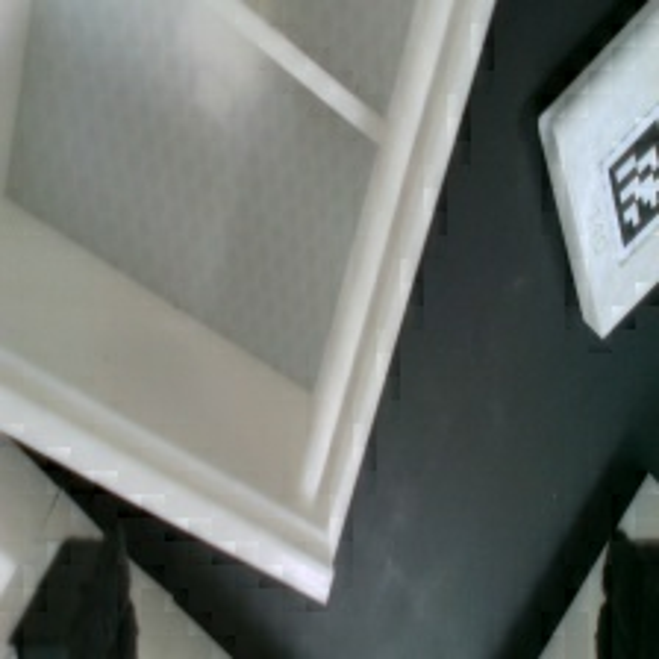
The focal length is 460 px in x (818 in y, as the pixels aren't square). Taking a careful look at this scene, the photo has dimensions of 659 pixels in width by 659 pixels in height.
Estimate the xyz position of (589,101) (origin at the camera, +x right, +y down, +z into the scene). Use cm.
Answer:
(9.1, -4.4, 16.5)

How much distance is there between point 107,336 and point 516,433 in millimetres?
161

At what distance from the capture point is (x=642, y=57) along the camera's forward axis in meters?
0.164

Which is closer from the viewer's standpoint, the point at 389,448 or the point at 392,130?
the point at 392,130

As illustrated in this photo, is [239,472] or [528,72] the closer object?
[239,472]

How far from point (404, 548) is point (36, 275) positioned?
5.99 inches

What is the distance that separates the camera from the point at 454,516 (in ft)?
0.676

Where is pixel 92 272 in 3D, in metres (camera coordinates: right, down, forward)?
(-0.083, -0.010, 0.159)

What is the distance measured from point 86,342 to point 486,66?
144 mm

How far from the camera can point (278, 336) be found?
0.594 feet

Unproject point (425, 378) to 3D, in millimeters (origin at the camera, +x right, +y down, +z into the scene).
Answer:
(38, 13, 192)

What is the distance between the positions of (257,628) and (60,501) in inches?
3.31

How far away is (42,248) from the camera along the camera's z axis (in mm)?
152

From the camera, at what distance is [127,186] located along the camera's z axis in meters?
0.164

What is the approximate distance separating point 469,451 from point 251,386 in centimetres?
9.6

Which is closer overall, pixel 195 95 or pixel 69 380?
pixel 69 380

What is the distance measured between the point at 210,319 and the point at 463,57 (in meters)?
0.107

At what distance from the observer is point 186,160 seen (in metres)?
0.165

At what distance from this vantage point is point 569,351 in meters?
0.197

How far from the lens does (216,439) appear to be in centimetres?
13.6

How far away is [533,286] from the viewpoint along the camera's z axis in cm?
19.0
